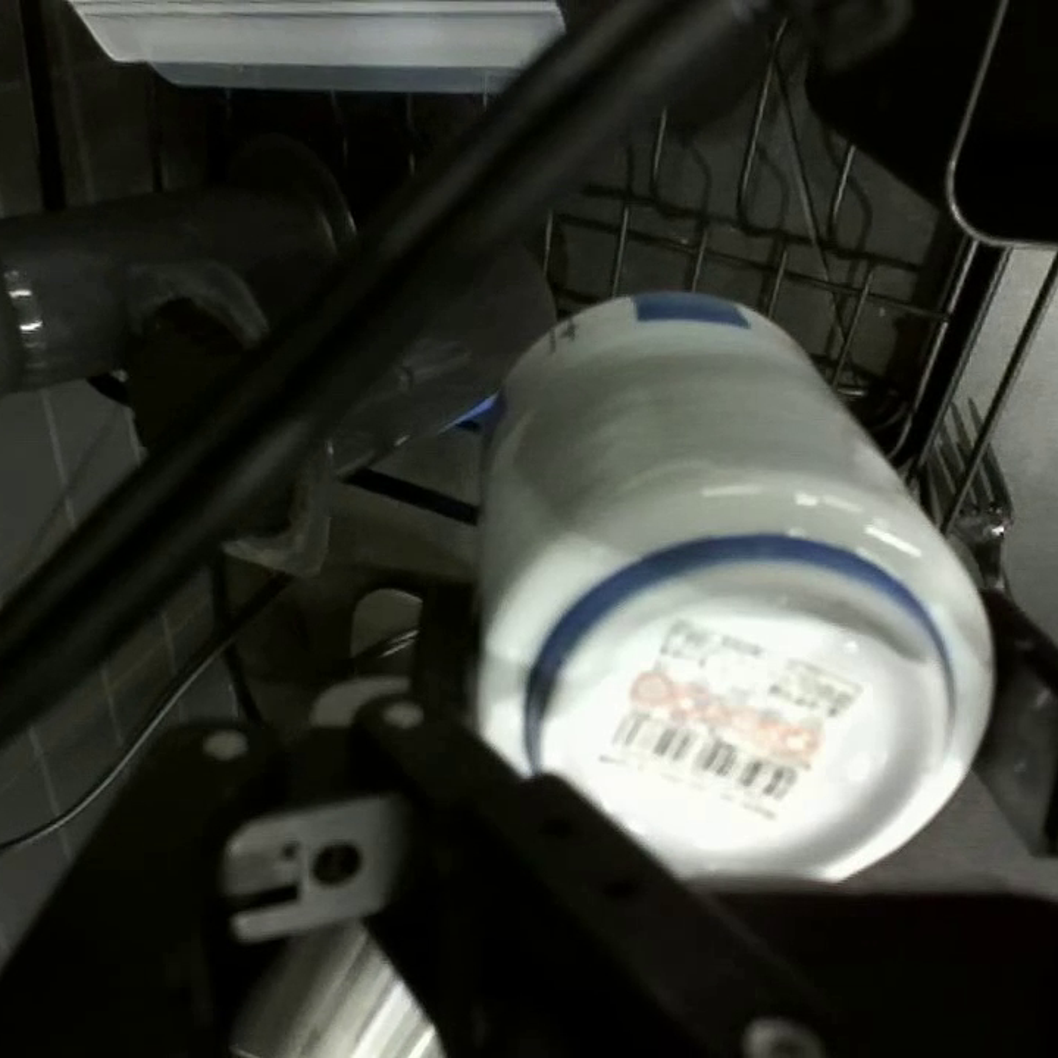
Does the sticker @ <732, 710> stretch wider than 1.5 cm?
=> Yes.
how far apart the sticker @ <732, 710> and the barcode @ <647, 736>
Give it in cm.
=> 1.2
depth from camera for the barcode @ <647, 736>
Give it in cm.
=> 14.4
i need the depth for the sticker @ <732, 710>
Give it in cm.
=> 14.2
